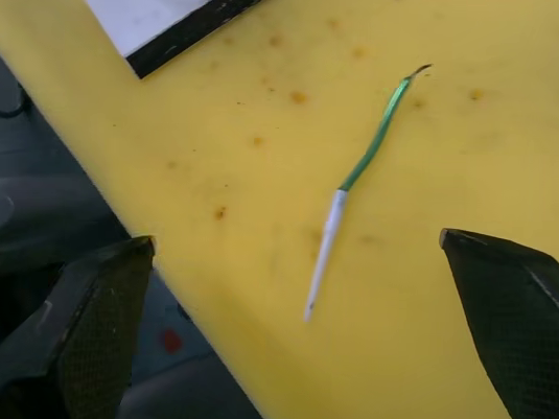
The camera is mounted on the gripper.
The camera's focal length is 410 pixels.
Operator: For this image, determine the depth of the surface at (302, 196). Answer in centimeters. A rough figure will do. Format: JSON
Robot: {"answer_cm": 14}
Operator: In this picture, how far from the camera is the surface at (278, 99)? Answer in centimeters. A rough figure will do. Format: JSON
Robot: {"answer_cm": 16}
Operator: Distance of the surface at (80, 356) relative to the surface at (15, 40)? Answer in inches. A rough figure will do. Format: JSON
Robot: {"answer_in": 8}
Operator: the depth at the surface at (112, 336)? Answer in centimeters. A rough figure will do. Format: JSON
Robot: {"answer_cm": 7}
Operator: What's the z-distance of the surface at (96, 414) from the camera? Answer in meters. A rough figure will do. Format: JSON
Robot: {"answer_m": 0.07}
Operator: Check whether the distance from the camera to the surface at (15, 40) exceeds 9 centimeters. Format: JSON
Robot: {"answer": true}
